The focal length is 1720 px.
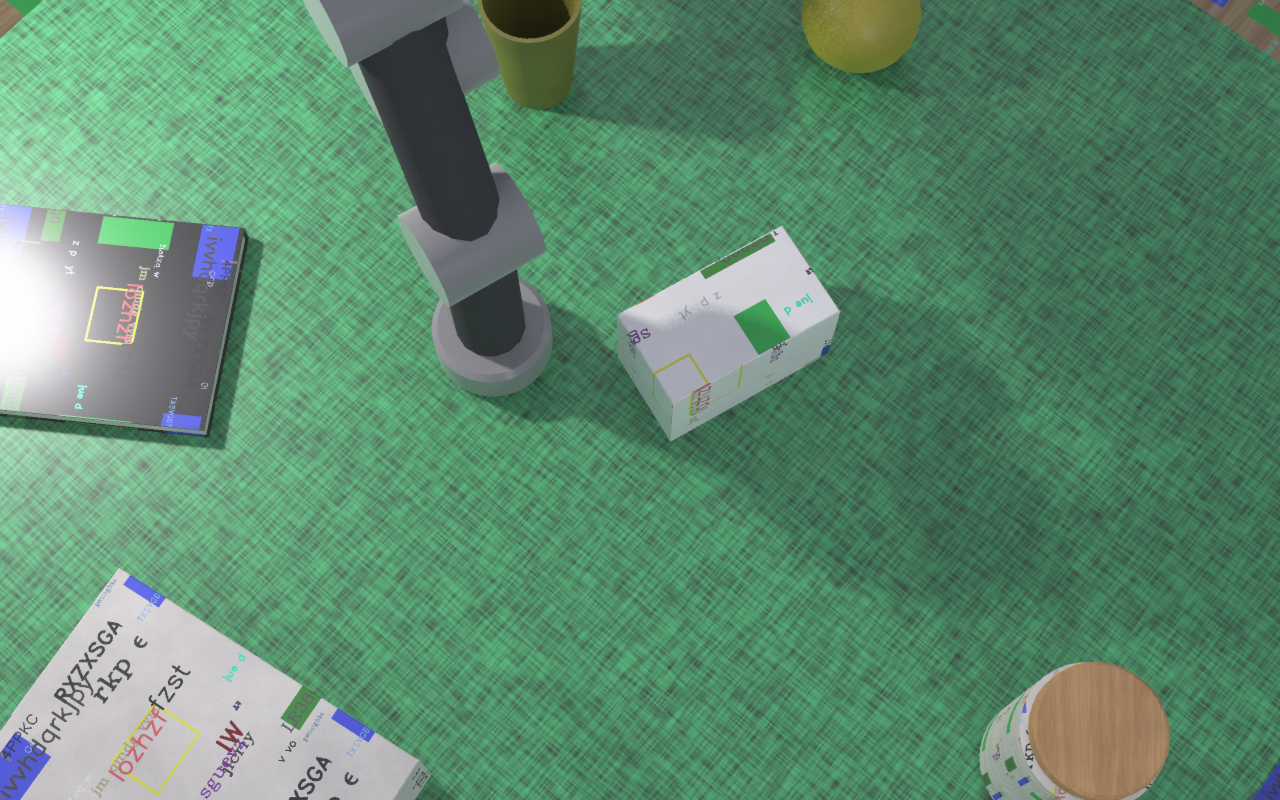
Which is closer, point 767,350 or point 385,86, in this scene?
point 385,86

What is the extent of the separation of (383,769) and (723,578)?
0.801ft

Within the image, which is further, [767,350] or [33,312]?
[33,312]

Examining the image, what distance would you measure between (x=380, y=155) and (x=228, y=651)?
36.6 centimetres

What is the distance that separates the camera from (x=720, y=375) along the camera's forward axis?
104.8cm

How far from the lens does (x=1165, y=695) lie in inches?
41.71

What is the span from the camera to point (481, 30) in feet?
2.856

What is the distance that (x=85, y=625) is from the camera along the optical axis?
1009 millimetres

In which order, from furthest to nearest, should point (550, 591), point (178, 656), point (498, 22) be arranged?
1. point (498, 22)
2. point (550, 591)
3. point (178, 656)

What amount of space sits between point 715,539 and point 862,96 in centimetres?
33.5

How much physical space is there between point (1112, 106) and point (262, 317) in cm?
60.0

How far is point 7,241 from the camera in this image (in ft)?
3.744

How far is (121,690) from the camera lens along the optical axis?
99.6cm

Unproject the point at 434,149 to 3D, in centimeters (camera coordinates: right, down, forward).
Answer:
(-10.6, -12.9, 88.5)

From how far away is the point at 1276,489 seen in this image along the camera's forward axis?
1.103 meters

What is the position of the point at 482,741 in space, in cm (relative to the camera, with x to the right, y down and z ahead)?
(-9.6, 20.8, 104.9)

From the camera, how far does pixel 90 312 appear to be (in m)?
1.125
